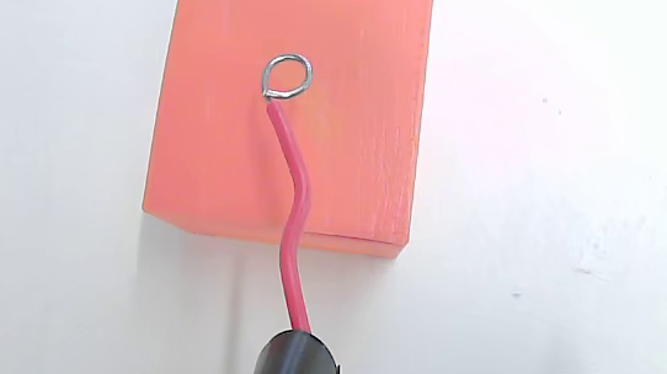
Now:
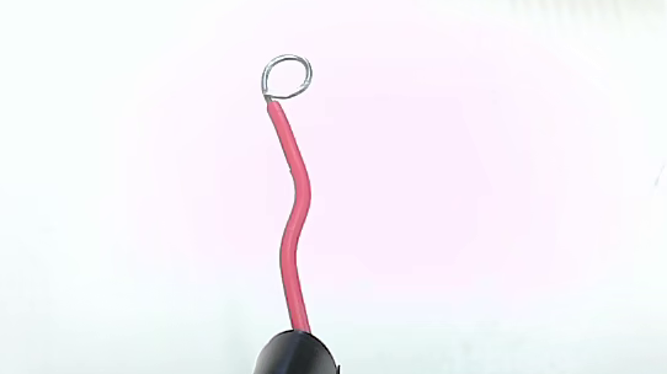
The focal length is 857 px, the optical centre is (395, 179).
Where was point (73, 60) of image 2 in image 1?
out of view
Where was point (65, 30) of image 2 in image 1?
out of view
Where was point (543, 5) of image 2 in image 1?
out of view
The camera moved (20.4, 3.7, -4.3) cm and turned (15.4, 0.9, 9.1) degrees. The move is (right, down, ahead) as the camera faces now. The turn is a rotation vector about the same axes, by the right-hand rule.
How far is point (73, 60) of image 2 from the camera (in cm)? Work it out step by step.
In image 1: out of view, so can't triangulate
Depth ≈ 27.1 cm
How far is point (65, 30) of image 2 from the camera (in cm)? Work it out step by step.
In image 1: out of view, so can't triangulate
Depth ≈ 27.6 cm
